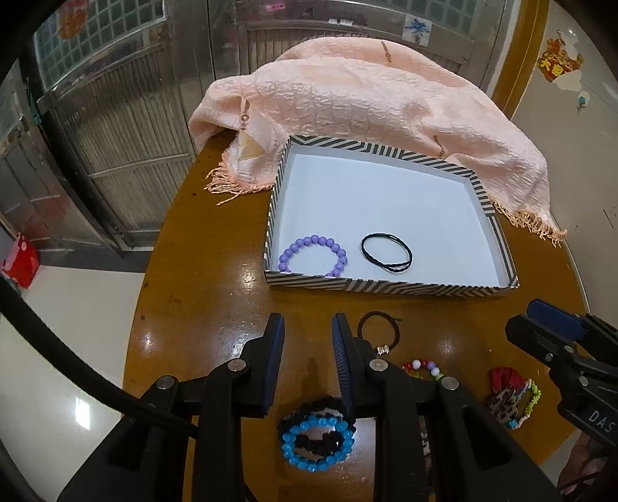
The physical width of the thin black elastic at (393,267) comes out to 0.07m.
Out of the black scrunchie at (331,441) and the striped tray, the one further from the camera is the striped tray.
The vector from the striped tray at (507,281) to the thin black elastic at (393,267) has a length of 0.18m.
